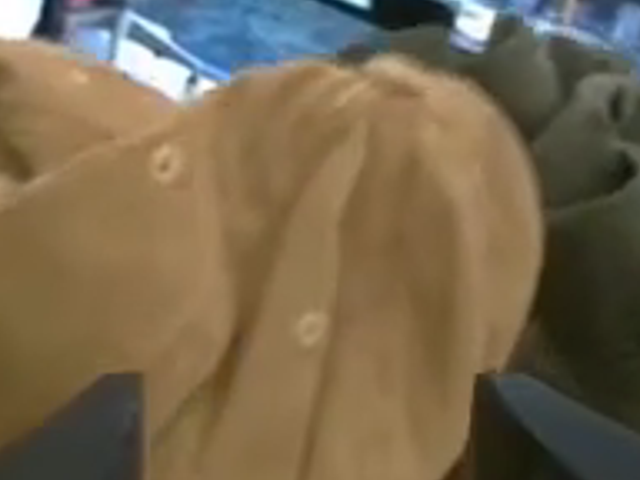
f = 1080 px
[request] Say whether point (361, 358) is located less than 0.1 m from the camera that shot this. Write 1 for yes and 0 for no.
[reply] 0
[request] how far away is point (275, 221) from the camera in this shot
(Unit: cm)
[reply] That's 24.7 cm.
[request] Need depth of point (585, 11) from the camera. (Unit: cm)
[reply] Looks like 358.7 cm.
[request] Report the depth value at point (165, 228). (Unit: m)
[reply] I'd say 0.223 m.
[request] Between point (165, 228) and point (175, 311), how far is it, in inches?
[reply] approx 0.7 in
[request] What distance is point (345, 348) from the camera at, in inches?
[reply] Roughly 10.1 in from the viewpoint.
